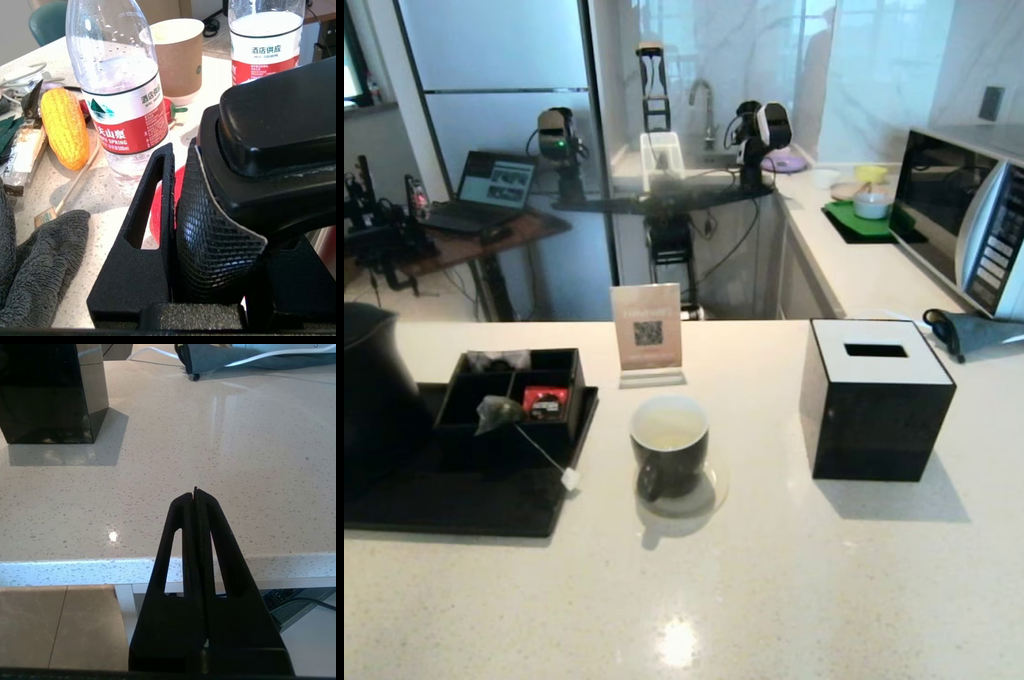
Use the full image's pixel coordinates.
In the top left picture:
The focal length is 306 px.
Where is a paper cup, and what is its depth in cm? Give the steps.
Position in the image: (177, 56)
Edges: (175, 19), (191, 99)
Size in the image = sqrt((191 - 175)**2 + (99 - 19)**2) = 82 px
Physical size ~ 10.6 cm
Distance = focal length * physical size / size in the image = 306 * 10.6 / 82 = 39.6 cm
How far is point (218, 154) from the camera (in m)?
0.07
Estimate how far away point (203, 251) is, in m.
0.07
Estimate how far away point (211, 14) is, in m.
3.20
